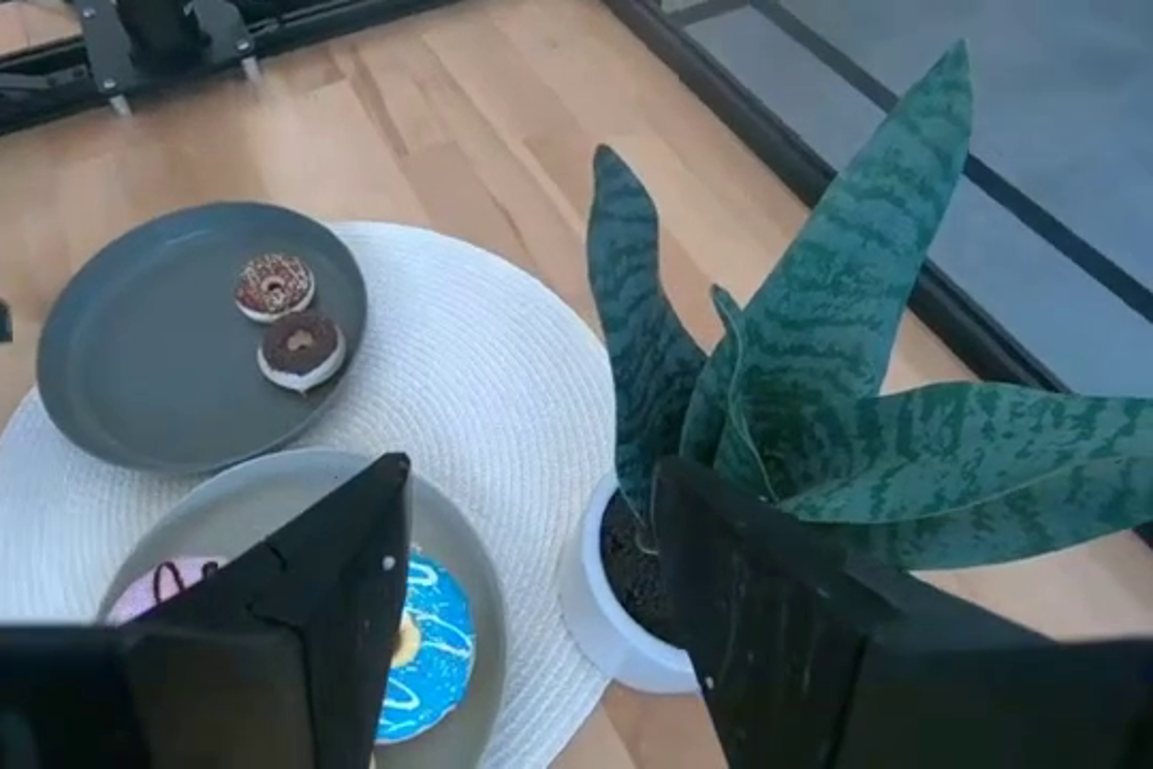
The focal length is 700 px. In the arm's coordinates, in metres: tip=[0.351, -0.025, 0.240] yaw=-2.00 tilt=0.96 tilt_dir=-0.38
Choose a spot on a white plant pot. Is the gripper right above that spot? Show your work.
White plant pot: at (648, 663)
Where the gripper would land: (531, 727)
Offset right in the image ≈ 0.046 m
Offset up in the image ≈ 0.017 m
Image right, in the arm's axes = (cos(yaw), sin(yaw)) = (cos(-2.00), sin(-2.00)) = (-0.416, -0.909)
Image up, in the arm's axes = (-sin(yaw), cos(yaw)) = (0.909, -0.416)
Move = offset right · image right + offset up · image up = 0.046 · (-0.416, -0.909) + 0.017 · (0.909, -0.416) = (-0.004, -0.049) m
Target = tip + move = (0.351, -0.025) + (-0.004, -0.049) = (0.347, -0.074) m
Distance to move = √((-0.004)² + (-0.049)²) = 0.049 m
Lined up (within 0.02 m)? 0.049 ≥ 0.02, so no
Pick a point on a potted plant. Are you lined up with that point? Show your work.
Potted plant: at (951, 473)
Where the gripper would land: (531, 727)
Offset right in the image ≈ 0.101 m
Offset up in the image ≈ 0.030 m
Image right, in the arm's axes = (cos(yaw), sin(yaw)) = (cos(-2.00), sin(-2.00)) = (-0.416, -0.909)
Image up, in the arm's axes = (-sin(yaw), cos(yaw)) = (0.909, -0.416)
Move = offset right · image right + offset up · image up = 0.101 · (-0.416, -0.909) + 0.030 · (0.909, -0.416) = (-0.015, -0.104) m
Target = tip + move = (0.351, -0.025) + (-0.015, -0.104) = (0.336, -0.129) m
Distance to move = √((-0.015)² + (-0.104)²) = 0.105 m
Lined up (within 0.02 m)? 0.105 ≥ 0.02, so no
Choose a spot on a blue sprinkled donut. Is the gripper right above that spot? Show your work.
Blue sprinkled donut: at (434, 658)
Where the gripper would land: (531, 727)
Offset right in the image ≈ -0.040 m
Offset up in the image ≈ 0.021 m
Image right, in the arm's axes = (cos(yaw), sin(yaw)) = (cos(-2.00), sin(-2.00)) = (-0.416, -0.909)
Image up, in the arm's axes = (-sin(yaw), cos(yaw)) = (0.909, -0.416)
Move = offset right · image right + offset up · image up = -0.040 · (-0.416, -0.909) + 0.021 · (0.909, -0.416) = (0.036, 0.028) m
Target = tip + move = (0.351, -0.025) + (0.036, 0.028) = (0.387, 0.003) m
Distance to move = √(0.036² + 0.028²) = 0.046 m
Lined up (within 0.02 m)? 0.046 ≥ 0.02, so no
